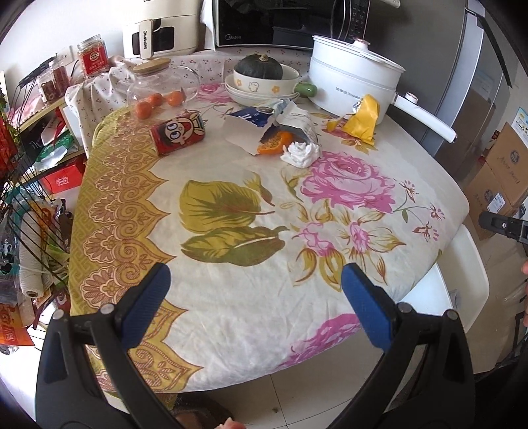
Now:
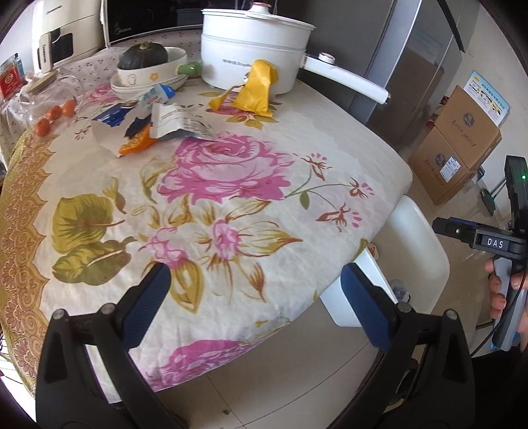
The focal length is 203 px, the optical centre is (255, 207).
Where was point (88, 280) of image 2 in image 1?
[236, 261]
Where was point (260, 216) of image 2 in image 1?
[380, 223]
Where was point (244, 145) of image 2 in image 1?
[360, 166]
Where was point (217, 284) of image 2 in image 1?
hidden
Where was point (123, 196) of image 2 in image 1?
[268, 190]
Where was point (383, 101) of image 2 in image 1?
[451, 140]
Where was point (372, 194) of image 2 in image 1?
[444, 217]
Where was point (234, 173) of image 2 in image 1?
[358, 188]
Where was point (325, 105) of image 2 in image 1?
[406, 139]
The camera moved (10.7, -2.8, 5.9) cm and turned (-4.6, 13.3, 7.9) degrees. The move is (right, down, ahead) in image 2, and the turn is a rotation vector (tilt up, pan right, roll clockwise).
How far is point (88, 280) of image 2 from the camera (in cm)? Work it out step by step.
Same point in image 1: (236, 261)
Lens distortion: too large to triangulate
Estimated depth ≈ 14.3 cm
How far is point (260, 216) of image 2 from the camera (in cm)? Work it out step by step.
Same point in image 1: (380, 223)
Lens distortion: too large to triangulate
Estimated depth ≈ 21.6 cm
